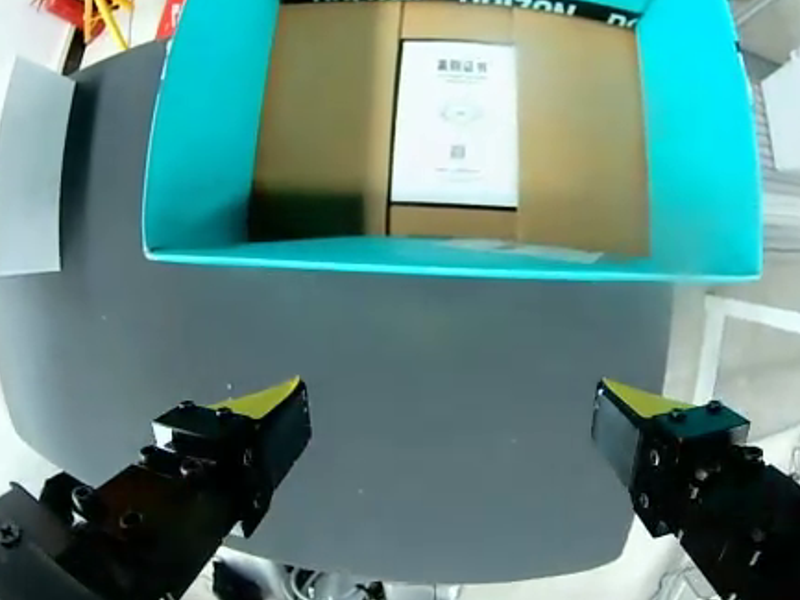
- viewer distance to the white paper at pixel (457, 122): 35 centimetres
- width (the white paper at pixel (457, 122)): 11 centimetres
